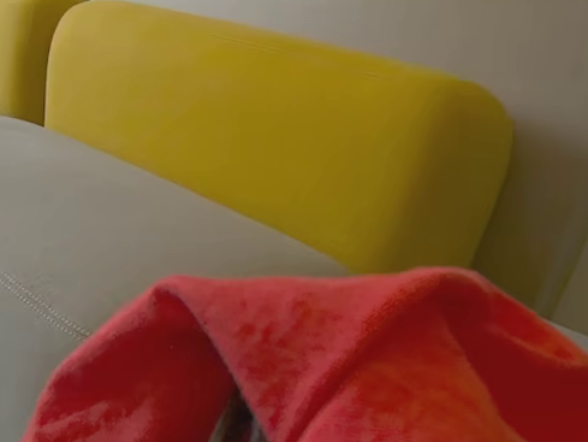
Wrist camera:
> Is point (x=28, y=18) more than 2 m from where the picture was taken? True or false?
false
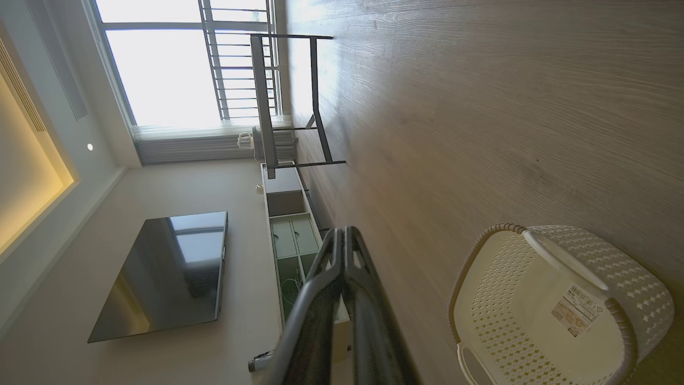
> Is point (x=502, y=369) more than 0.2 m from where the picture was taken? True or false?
true
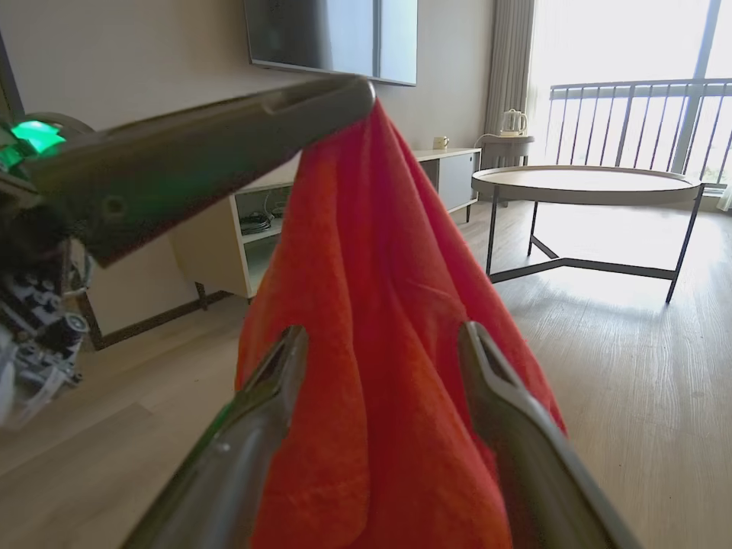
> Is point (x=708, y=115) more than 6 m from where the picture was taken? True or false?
false
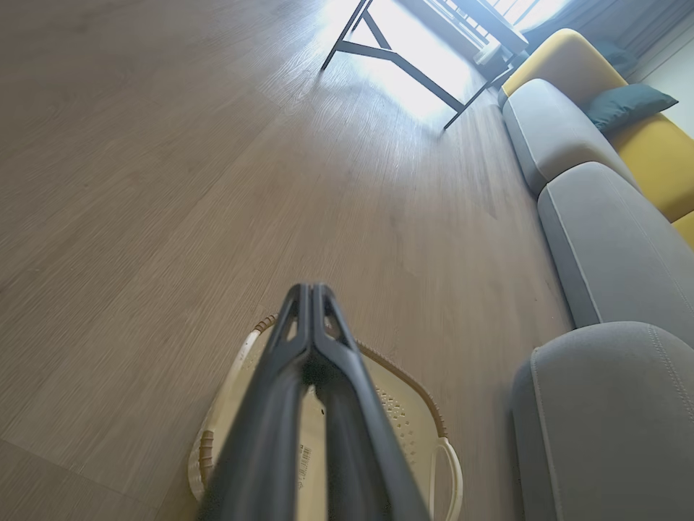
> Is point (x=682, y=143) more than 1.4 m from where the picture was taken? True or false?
true
